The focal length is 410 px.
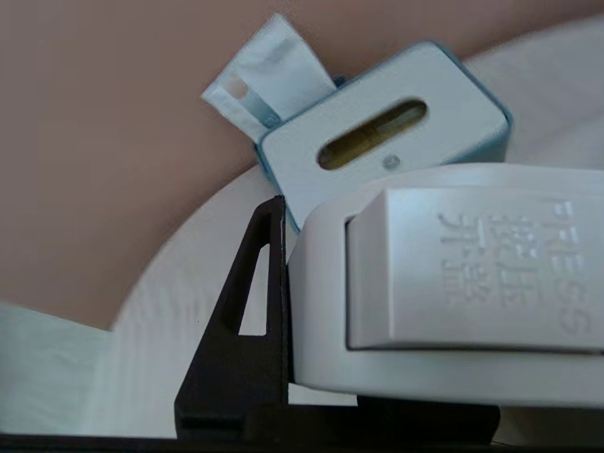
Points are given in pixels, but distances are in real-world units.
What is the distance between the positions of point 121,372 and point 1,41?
0.315m

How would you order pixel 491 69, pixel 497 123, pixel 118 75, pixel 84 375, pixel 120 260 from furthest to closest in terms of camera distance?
1. pixel 84 375
2. pixel 120 260
3. pixel 491 69
4. pixel 118 75
5. pixel 497 123

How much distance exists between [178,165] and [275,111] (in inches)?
5.18

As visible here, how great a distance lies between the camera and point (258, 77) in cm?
37.6

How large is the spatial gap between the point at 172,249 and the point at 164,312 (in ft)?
0.246

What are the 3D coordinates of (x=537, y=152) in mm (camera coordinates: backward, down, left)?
(-373, -66, -209)

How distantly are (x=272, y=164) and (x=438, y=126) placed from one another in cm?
13.5

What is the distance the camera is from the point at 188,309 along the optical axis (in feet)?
1.380

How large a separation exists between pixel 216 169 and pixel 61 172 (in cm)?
16.2

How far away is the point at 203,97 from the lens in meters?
0.381

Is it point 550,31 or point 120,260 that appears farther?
point 120,260

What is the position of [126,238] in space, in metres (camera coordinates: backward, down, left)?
(-0.529, 0.015, 0.233)

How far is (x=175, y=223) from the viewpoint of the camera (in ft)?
1.753

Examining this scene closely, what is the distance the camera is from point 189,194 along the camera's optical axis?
1.635 feet

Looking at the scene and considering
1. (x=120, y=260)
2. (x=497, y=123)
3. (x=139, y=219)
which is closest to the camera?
(x=497, y=123)

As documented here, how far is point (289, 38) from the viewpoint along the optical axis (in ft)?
1.175

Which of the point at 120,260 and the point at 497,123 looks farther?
the point at 120,260

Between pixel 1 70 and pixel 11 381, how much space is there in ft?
5.466

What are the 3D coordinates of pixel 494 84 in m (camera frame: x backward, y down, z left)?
(-0.422, -0.143, -0.193)

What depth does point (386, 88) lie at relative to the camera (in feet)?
1.145

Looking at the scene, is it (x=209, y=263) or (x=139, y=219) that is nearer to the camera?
(x=209, y=263)

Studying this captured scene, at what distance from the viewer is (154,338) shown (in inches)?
16.45

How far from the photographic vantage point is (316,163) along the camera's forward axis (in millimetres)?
336
